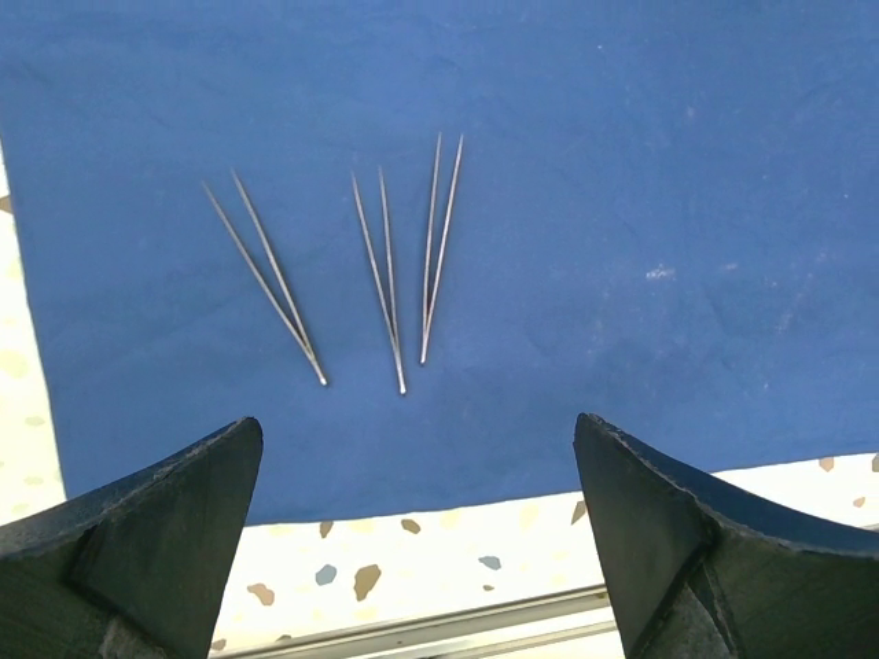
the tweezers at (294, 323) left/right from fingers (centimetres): left by 8.0
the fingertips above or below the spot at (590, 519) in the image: above
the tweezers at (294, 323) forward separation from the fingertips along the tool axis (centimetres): 13.0
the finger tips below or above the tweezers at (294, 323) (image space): below
